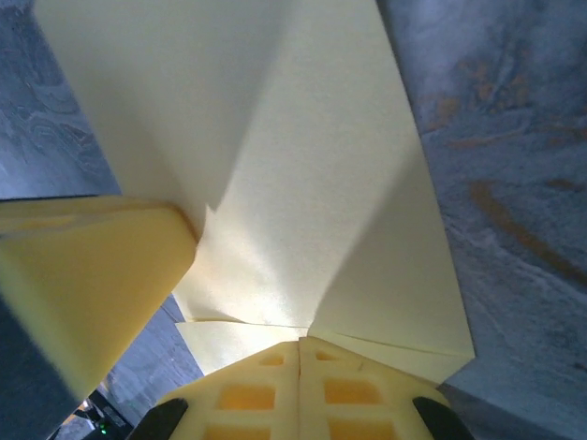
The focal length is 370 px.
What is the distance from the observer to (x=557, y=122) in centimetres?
4.1

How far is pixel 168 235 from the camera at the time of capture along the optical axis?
89mm

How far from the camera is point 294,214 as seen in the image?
2.92 inches

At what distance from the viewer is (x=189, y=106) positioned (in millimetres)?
82

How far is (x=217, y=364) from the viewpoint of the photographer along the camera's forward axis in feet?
0.446

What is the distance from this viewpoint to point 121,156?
116mm

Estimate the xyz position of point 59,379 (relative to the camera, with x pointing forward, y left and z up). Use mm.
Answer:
(68, 43, -30)

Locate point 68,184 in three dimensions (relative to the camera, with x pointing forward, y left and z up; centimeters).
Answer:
(16.4, 10.1, 1.6)

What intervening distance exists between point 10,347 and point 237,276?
4.8 cm

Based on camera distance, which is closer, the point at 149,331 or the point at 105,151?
the point at 105,151

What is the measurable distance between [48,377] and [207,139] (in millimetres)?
56

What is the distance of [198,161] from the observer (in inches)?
3.47

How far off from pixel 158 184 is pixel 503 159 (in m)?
0.089

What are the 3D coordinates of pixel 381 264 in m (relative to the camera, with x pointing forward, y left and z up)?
(0.066, -0.016, -0.008)

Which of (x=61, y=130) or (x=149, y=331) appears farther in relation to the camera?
(x=149, y=331)

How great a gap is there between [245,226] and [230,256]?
0.043 feet

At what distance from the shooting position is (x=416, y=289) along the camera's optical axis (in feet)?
0.207

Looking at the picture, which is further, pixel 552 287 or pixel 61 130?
pixel 61 130

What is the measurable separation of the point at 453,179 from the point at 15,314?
7.5 centimetres

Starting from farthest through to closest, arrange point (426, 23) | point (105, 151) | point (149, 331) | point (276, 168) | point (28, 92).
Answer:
1. point (149, 331)
2. point (28, 92)
3. point (105, 151)
4. point (276, 168)
5. point (426, 23)

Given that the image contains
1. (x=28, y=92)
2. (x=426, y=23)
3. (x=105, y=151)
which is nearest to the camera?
(x=426, y=23)

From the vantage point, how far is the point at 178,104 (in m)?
0.085

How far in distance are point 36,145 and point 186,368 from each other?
0.411 ft
